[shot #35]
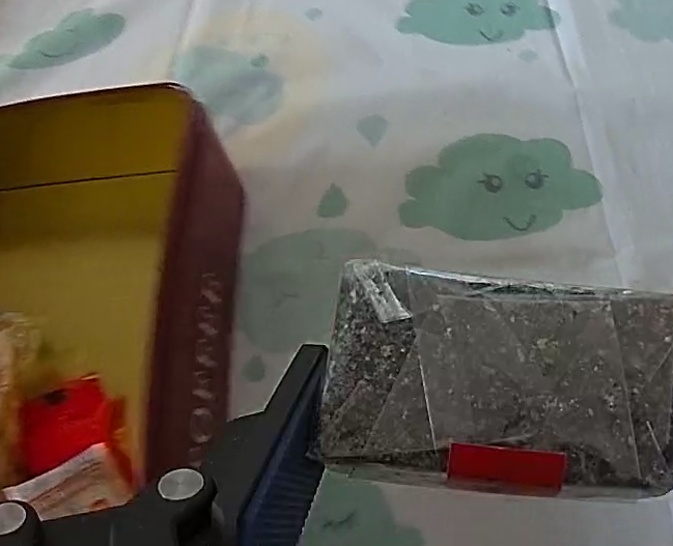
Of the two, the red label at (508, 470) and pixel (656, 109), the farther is pixel (656, 109).
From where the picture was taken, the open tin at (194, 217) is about 18.3 centimeters away.
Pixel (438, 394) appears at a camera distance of 10.0 centimeters.
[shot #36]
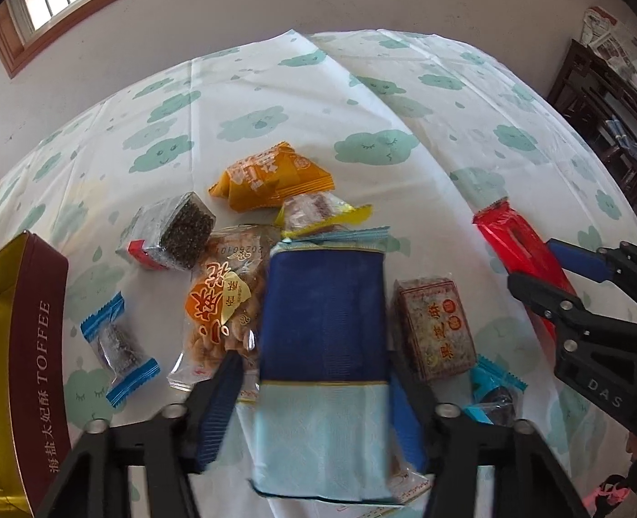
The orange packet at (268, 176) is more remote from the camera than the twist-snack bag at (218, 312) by 2.8 centimeters.
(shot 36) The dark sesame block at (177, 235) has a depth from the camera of 13.0 centimeters.
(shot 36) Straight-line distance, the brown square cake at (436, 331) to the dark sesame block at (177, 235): 13.5 centimeters.
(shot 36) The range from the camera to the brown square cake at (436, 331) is 11.8 centimeters.
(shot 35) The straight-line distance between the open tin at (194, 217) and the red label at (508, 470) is 12.1 centimeters.
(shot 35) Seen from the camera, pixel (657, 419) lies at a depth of 9.0 centimeters.
